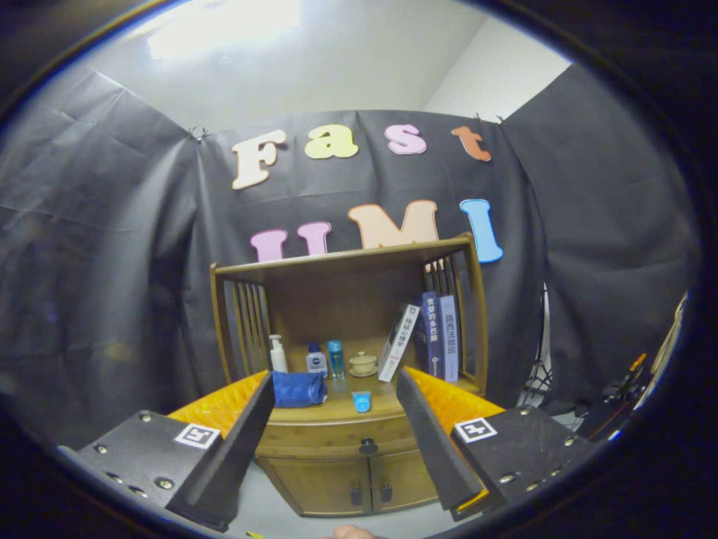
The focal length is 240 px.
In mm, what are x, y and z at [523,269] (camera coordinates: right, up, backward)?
(720, 11, -891)

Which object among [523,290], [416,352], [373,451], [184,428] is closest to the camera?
[184,428]

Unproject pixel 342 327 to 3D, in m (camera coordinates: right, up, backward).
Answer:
(-0.051, -0.218, -0.783)

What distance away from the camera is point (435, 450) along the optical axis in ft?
0.22

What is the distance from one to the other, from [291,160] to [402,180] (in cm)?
49.4

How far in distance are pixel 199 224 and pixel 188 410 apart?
1001 mm

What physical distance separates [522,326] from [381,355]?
2.151 feet

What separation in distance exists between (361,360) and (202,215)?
891 mm

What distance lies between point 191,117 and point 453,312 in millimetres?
1808

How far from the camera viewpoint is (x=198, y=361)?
702 mm

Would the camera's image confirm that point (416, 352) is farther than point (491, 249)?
No

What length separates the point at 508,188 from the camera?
0.98 meters

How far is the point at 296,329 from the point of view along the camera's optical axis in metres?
0.78

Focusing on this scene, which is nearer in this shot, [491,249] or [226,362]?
[226,362]

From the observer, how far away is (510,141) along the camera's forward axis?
105.4 centimetres

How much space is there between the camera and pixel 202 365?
0.70 metres

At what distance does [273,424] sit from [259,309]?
38.5 cm

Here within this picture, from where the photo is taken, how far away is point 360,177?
3.133 ft

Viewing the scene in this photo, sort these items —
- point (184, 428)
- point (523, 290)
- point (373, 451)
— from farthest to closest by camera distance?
point (523, 290), point (373, 451), point (184, 428)

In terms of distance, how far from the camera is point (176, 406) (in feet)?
1.75

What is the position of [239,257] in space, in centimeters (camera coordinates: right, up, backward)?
(-46.1, 5.9, -87.1)

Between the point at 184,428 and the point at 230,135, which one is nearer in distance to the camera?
the point at 184,428

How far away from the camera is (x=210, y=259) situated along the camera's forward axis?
0.82 metres
